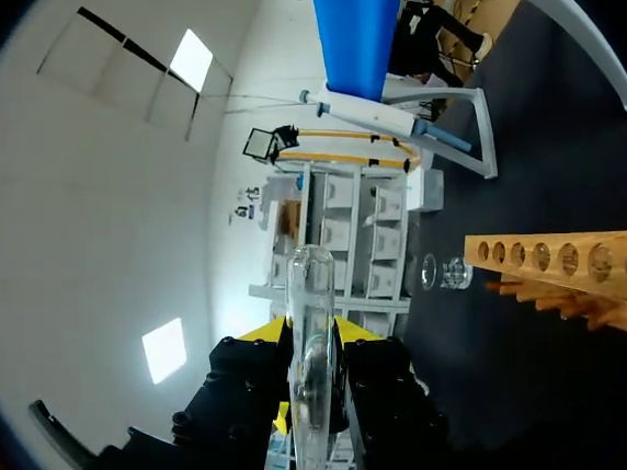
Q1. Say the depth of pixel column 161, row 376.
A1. about 1651 millimetres

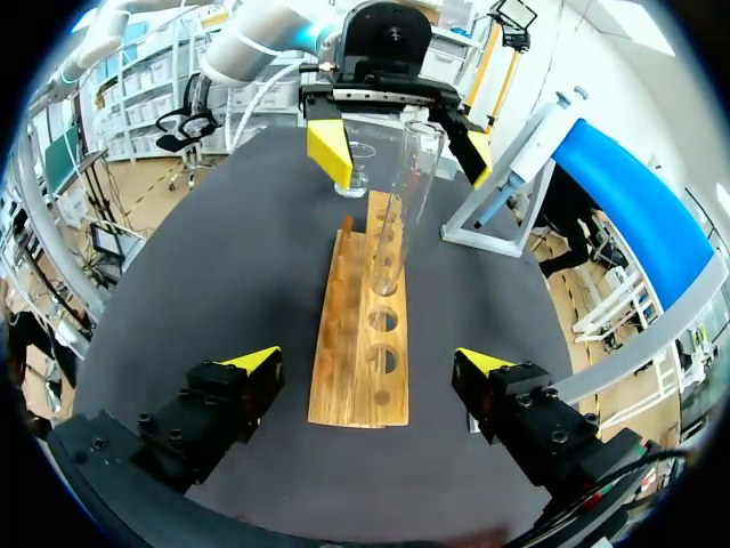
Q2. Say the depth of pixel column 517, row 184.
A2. about 227 millimetres

